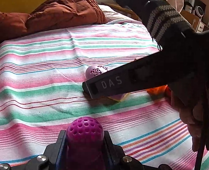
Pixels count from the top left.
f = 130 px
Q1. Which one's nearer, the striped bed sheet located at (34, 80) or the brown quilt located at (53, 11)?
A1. The striped bed sheet.

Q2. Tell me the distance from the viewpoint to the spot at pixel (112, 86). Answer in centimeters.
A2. 9.6 centimeters.

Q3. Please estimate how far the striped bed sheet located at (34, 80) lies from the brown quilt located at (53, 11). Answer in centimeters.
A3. 28.5 centimeters.

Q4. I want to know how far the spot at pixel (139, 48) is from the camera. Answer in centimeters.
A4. 34.3 centimeters.

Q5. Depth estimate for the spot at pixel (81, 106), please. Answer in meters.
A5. 0.156 meters.

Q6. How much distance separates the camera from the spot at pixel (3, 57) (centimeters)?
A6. 20.4 centimeters.

